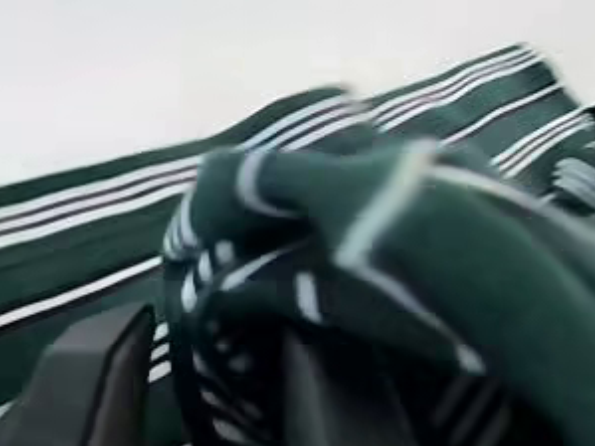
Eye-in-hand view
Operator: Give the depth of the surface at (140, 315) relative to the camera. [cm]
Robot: Approximately 8.6 cm.
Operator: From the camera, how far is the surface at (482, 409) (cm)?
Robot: Looks like 6.9 cm.
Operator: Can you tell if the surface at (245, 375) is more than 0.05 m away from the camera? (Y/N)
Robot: Y
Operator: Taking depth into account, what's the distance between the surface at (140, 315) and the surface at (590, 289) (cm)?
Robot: I get 5.7 cm.
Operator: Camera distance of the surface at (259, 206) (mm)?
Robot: The camera is 78 mm from the surface at (259, 206).
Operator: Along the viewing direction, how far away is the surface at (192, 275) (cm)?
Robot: It's 8.7 cm away.
